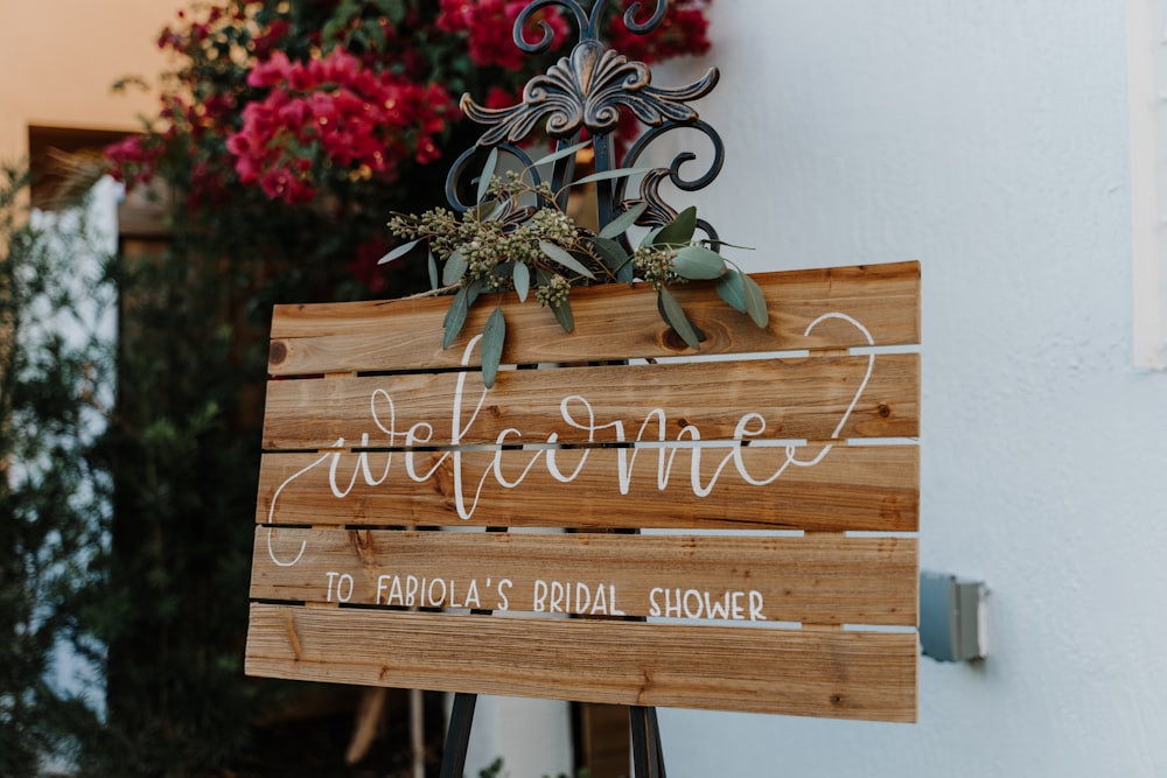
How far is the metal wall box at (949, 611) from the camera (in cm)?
150.5
